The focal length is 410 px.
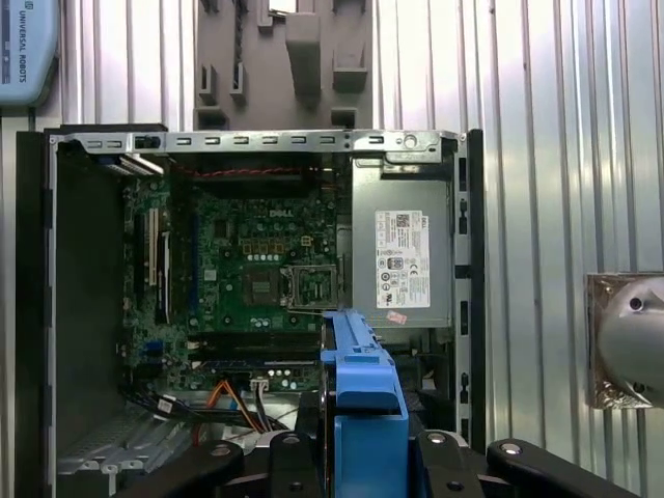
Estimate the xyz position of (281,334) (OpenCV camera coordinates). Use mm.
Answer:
(-54, 91, 463)

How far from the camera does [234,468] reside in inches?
4.13

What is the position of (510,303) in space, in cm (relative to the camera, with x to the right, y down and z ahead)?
(21.7, 6.0, 49.2)

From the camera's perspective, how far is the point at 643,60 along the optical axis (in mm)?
498

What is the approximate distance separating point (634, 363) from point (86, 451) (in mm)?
548

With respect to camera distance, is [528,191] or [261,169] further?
[528,191]

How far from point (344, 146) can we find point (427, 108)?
0.743 ft

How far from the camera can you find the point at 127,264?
1.528 feet

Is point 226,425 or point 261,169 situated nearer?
point 261,169

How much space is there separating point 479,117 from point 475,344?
30.2 cm

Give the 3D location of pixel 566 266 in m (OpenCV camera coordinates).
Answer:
(0.286, 0.015, 0.493)

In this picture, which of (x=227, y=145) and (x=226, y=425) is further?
(x=226, y=425)

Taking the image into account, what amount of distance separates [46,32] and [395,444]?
1.851ft

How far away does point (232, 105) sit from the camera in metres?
0.482

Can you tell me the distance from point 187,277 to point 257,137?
0.639 feet

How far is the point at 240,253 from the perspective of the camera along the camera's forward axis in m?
0.467

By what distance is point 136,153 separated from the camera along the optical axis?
1.032 feet

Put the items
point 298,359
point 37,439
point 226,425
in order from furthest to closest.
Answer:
1. point 298,359
2. point 226,425
3. point 37,439

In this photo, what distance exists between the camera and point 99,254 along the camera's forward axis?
401 mm

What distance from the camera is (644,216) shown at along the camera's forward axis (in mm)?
494

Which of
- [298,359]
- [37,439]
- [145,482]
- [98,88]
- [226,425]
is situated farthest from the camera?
[98,88]

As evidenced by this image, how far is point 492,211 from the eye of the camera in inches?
19.40

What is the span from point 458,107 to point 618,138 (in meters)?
0.201
